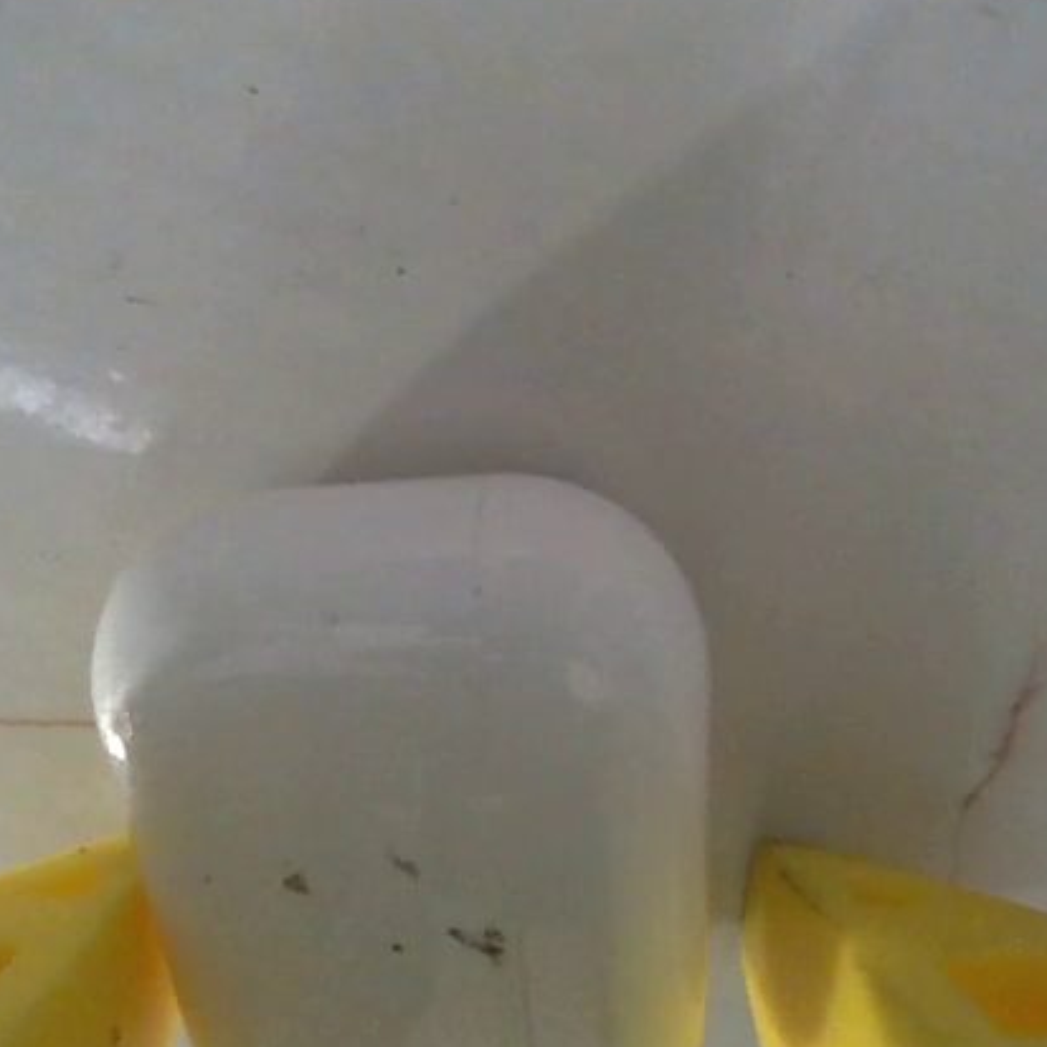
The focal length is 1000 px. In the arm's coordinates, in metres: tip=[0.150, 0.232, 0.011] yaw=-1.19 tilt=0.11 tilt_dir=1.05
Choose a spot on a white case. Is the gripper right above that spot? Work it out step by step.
White case: at (411, 784)
Spot straight below the gripper: (470, 886)
Gap right in the picture ≈ -0.003 m
Gap up in the picture ≈ 0.026 m
Picture right, in the arm's axes = (cos(yaw), sin(yaw)) = (cos(-1.19), sin(-1.19)) = (0.372, -0.928)
Picture up, in the arm's axes = (-sin(yaw), cos(yaw)) = (0.928, 0.372)
Move = gap right × picture right + gap up × picture up = -0.003 × (0.372, -0.928) + 0.026 × (0.928, 0.372) = (0.023, 0.012) m
Goal = tip + move = (0.150, 0.232) + (0.023, 0.012) = (0.173, 0.244) m
Length of the move = √(0.023² + 0.012²) = 0.026 m
Lined up (within 0.02 m)? 0.026 ≥ 0.02, so no
